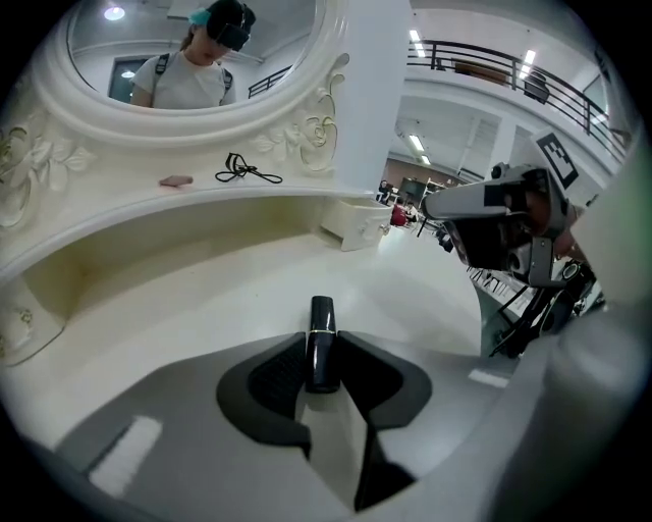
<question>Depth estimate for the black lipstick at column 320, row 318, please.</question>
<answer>The camera is 0.113 meters from the black lipstick at column 320, row 318.</answer>
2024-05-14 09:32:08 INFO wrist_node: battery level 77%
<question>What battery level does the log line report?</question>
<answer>The log line reports a battery level of 77%.</answer>
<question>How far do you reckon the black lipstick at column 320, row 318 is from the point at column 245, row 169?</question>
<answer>approx 0.214 meters</answer>
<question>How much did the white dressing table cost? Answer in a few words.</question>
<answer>Can't tell from the photo.</answer>
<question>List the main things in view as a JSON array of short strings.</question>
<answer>["white dressing table", "mirror", "black tube", "gripper jaws", "thin black looped object", "small pinkish-brown object", "small drawer", "person wearing a headset in the mirror", "second gripper device", "balcony railing"]</answer>
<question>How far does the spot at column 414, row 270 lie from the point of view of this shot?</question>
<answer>That's 0.249 meters.</answer>
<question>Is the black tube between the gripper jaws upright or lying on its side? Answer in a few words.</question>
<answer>It's upright.</answer>
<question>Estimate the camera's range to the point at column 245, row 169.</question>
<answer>It's 0.186 meters away.</answer>
